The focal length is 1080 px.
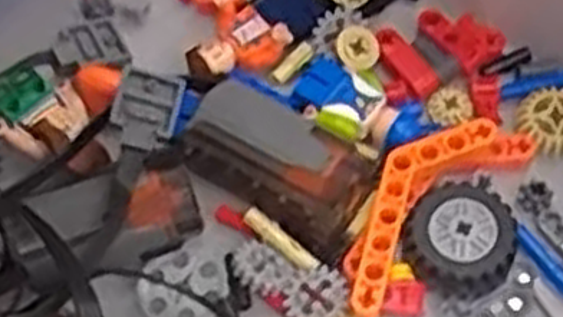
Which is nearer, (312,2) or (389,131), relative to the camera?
(389,131)

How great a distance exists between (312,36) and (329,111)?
32 millimetres

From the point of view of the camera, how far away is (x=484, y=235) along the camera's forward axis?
0.897ft

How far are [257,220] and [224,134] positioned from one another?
2.4cm

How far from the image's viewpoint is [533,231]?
28.5 centimetres

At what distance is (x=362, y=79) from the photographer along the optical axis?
300mm

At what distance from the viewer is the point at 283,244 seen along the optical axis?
0.285 metres

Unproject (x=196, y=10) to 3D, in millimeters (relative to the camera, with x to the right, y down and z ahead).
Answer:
(-25, -44, 328)

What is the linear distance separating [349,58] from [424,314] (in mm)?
76

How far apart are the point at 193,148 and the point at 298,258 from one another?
1.58 inches

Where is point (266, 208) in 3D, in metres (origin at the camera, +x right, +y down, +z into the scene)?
(-0.004, 0.013, 0.286)

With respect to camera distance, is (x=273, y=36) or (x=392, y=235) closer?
(x=392, y=235)

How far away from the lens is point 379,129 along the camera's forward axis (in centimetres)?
29.2

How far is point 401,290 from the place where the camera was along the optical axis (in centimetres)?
27.8

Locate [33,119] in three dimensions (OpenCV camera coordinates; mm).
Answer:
(-67, -10, 301)

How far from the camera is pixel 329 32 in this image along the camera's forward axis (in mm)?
314

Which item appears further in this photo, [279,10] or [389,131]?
[279,10]

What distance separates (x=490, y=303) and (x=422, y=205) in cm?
3.1

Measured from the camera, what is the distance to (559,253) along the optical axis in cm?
28.2

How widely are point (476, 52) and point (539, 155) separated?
1.40 inches

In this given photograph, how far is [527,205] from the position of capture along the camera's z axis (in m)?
0.288
